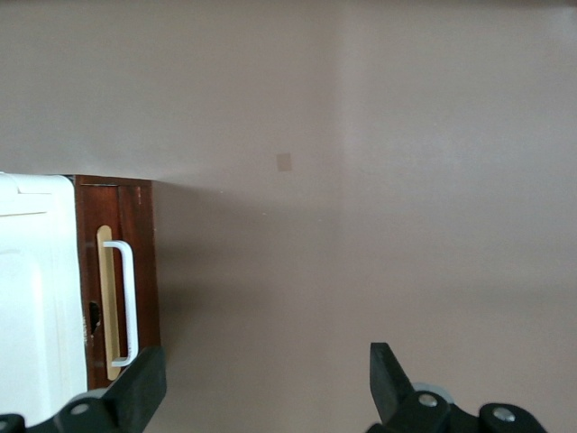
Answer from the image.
> i need the depth for the surface at <389, 50>
Use a full sentence.
The distance between the camera and the surface at <389, 50> comes out to 56.7 centimetres.
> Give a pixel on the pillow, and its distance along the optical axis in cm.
I can't see the pillow here.
